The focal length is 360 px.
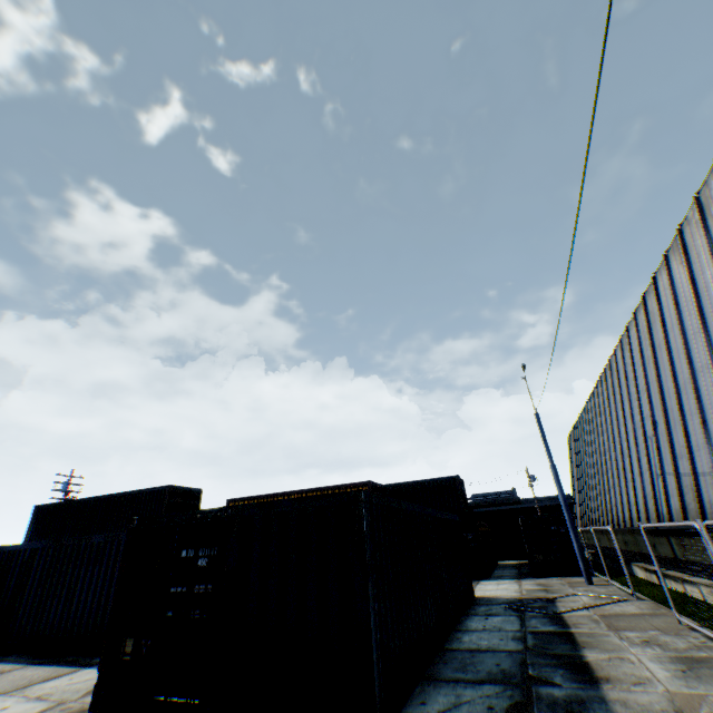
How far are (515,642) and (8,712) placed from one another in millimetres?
9944

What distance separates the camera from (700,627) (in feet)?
24.6

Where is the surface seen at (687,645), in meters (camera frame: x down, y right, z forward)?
(5.77, 6.61, 7.11)

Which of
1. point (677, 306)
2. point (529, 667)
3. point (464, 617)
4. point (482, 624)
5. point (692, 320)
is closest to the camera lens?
point (529, 667)

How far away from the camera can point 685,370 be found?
12453mm

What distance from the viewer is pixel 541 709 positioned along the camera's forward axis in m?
5.02

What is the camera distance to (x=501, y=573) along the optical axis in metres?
22.2

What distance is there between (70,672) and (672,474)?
1980 cm

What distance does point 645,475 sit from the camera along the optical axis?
1655 centimetres

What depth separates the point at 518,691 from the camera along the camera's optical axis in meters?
5.64

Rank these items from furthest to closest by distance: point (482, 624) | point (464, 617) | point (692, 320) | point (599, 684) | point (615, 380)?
point (615, 380) → point (692, 320) → point (464, 617) → point (482, 624) → point (599, 684)

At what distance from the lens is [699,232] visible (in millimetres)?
11359

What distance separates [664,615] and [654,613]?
354 mm

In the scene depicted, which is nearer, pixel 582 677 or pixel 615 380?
pixel 582 677

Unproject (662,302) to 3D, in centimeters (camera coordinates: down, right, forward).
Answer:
(-216, 1223, 1426)

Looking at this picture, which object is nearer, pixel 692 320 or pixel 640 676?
pixel 640 676

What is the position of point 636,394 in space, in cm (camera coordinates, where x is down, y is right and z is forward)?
(186, 1355, 1723)

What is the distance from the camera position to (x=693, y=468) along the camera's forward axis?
474 inches

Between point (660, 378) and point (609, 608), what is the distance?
9.16 meters

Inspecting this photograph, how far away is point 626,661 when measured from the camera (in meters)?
6.54

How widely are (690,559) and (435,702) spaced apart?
13425 millimetres

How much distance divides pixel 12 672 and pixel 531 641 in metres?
12.5

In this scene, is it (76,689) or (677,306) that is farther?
(677,306)
